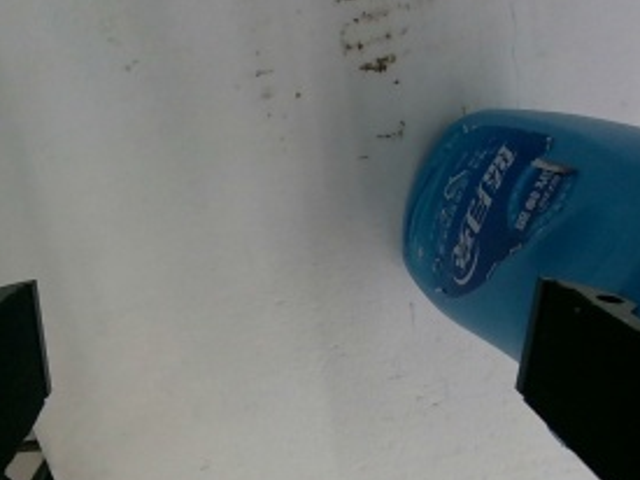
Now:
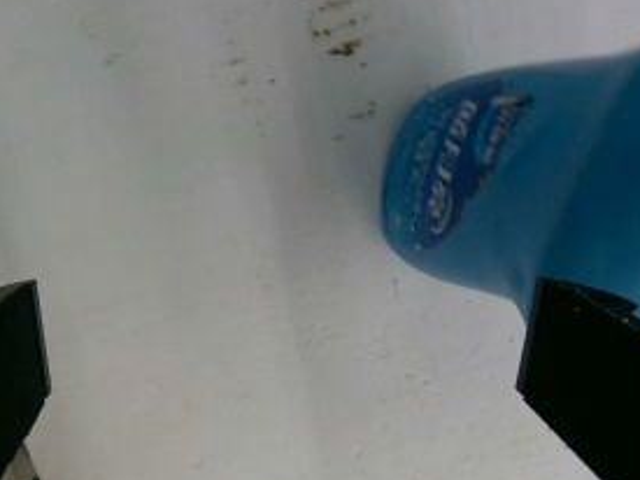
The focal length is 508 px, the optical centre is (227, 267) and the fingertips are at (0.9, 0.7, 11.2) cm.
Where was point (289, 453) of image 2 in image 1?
[294, 461]
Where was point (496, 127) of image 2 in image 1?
[533, 193]
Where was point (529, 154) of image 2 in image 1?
[566, 240]
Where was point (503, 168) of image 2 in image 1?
[537, 244]
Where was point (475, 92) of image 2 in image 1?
[515, 139]
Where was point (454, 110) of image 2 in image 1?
[490, 155]
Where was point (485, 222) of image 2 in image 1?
[510, 291]
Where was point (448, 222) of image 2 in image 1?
[472, 277]
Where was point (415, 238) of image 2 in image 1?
[436, 280]
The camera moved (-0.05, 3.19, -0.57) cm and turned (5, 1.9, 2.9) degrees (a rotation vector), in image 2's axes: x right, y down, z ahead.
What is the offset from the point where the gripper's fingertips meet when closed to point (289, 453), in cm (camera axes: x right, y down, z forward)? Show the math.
Same point in image 1: (294, 461)
Lens distortion: small
Without the rotation = (294, 461) rotated by (-5, -1.9, -2.9) degrees = (290, 509)
Disparity in y = 509 - 453 = 56 px
Pixels from centre = 509 - 267 = 242 px
Depth = (focal length * move down - pixels from centre * move ahead) / disparity = (508 * 3.19 - 242 * (-0.57)) / 56 = (1620.52 - (-137.94)) / 56 = 1758.46 / 56 = 31.4 cm
Right of the camera = (x - centre x) * depth / focal length = (289 - 227) * 31.4 / 508 = 3.8 cm
Down from the camera = (y - centre y) * depth / focal length = (453 - 267) * 31.4 / 508 = 11.5 cm
From the fingertips = (right, down, depth) - fingertips = (3.8, 11.5, 31.4) - (0.9, 0.7, 11.2) = (2.9, 10.8, 20.2) cm
Is that point where the fingertips would close? no
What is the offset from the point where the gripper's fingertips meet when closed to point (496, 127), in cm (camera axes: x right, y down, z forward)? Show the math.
Same point in image 1: (533, 193)
Lens distortion: small
Without the rotation = (533, 193) rotated by (-5, -1.9, -2.9) degrees = (505, 224)
Disparity in y = 224 - 127 = 97 px
Pixels from centre = 224 - 267 = -43 px
Depth = (focal length * move down - pixels from centre * move ahead) / disparity = (508 * 3.19 - (-43) * (-0.57)) / 97 = (1620.52 - 24.51) / 97 = 1596.01 / 97 = 16.5 cm
Right of the camera = (x - centre x) * depth / focal length = (496 - 227) * 16.5 / 508 = 8.7 cm
Down from the camera = (y - centre y) * depth / focal length = (127 - 267) * 16.5 / 508 = -4.5 cm
From the fingertips = (right, down, depth) - fingertips = (8.7, -4.5, 16.5) - (0.9, 0.7, 11.2) = (7.8, -5.2, 5.3) cm
Is that point where the fingertips would close? no
